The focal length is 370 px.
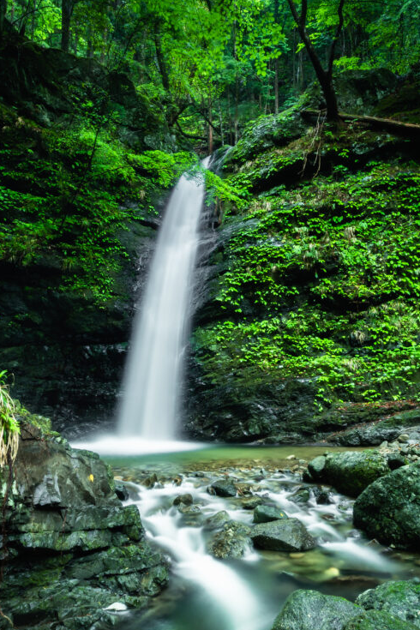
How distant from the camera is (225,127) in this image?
22.9m

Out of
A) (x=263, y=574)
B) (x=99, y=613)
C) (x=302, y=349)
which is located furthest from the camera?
(x=302, y=349)

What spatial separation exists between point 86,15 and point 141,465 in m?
16.0

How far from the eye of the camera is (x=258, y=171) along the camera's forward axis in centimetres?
1227

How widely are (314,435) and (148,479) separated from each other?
3.70m

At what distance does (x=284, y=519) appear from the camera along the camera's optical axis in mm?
3683

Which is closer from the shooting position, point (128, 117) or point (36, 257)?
point (36, 257)

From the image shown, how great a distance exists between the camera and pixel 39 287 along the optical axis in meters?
9.42

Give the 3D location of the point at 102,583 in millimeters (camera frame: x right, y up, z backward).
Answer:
(-790, -1992, -2795)

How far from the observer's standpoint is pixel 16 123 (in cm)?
1059

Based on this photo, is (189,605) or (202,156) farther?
(202,156)

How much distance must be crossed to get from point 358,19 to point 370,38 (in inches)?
144

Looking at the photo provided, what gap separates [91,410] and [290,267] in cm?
635

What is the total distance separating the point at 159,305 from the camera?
36.8 feet

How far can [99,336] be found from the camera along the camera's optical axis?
32.6 feet

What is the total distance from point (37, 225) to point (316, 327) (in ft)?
25.2

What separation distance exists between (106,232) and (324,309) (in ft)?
22.3

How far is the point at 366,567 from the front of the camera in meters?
3.05

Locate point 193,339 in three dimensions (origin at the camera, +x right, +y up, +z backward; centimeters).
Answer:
(-41, -62, -969)

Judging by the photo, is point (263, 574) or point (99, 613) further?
point (263, 574)

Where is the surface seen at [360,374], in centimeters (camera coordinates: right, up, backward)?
(332, -129, -784)

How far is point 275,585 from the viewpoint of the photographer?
2998mm

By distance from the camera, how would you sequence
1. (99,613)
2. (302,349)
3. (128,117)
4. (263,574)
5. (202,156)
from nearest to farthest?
(99,613), (263,574), (302,349), (128,117), (202,156)
